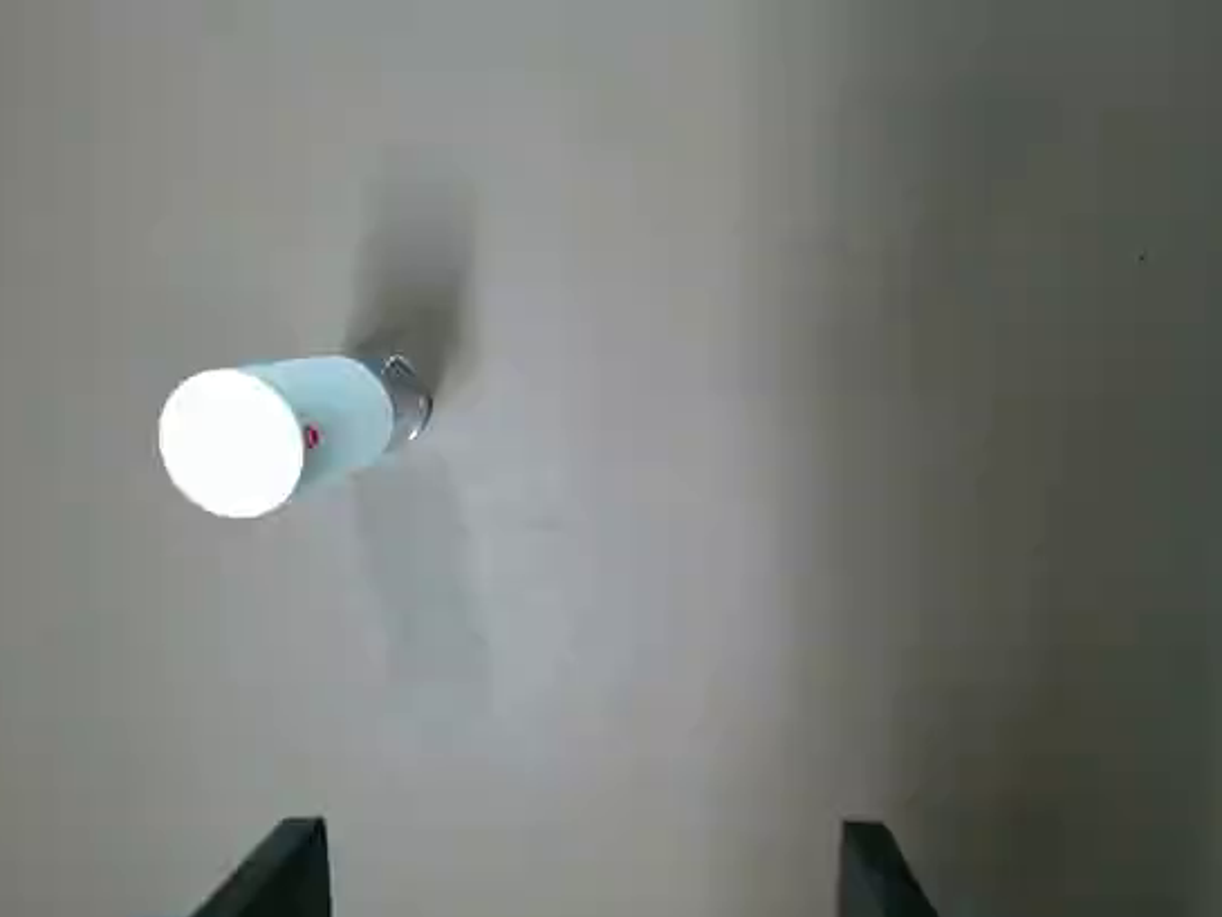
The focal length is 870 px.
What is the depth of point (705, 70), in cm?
45.9
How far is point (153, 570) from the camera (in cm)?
54.8
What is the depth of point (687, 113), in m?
0.47
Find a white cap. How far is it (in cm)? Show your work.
Location: (232, 436)
Edge pixels: (232, 371), (232, 516)
Size in pixels = 516 - 371 = 145 px
Actual size ≈ 5.8 cm
Distance from the camera = focal length * actual size / size in pixels = 870 * 5.8 / 145 = 34.8 cm
